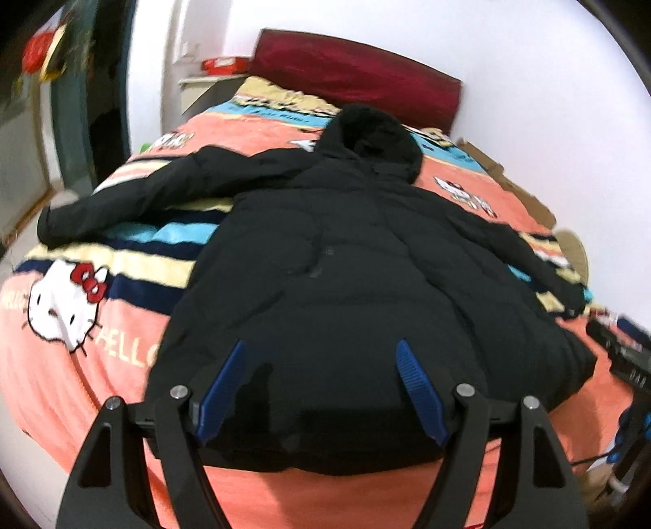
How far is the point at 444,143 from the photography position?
127.2 centimetres

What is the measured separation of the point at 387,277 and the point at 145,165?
0.607 meters

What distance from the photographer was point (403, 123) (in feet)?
4.822

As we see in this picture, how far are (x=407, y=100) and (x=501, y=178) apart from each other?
848 mm

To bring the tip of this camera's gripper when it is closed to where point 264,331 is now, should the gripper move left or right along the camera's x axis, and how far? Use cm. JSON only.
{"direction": "left", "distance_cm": 4.0}

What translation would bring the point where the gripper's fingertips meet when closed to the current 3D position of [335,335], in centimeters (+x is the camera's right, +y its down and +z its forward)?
(0.9, 0.8, 3.8)

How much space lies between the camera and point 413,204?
0.521 m

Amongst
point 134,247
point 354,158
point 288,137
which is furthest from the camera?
point 288,137

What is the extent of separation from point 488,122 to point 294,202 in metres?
1.558

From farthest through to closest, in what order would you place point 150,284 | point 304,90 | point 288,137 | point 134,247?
1. point 304,90
2. point 288,137
3. point 134,247
4. point 150,284

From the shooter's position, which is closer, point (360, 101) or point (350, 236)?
point (350, 236)

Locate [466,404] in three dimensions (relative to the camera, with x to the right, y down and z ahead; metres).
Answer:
(0.045, 0.041, 0.061)

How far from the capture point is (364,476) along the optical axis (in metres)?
0.154

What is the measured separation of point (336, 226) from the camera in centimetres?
34.0

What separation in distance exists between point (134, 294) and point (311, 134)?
2.774 ft

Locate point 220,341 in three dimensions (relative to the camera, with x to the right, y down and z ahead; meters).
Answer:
(-0.072, 0.048, 0.163)

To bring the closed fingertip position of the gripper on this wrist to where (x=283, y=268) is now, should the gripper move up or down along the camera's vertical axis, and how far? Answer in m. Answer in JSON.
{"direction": "up", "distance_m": 0.040}

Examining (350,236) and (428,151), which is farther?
(428,151)

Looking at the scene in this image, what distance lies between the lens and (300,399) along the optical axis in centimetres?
12.8

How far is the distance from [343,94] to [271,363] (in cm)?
173.6

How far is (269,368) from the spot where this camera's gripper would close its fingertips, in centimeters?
4.0

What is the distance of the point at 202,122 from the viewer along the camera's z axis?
0.776m

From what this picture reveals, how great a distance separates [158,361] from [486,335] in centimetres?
28.1

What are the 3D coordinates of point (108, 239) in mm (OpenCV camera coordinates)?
(-331, -55, 280)

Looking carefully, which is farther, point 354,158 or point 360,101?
point 360,101

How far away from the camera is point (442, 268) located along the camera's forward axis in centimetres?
31.5

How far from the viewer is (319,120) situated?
1088mm
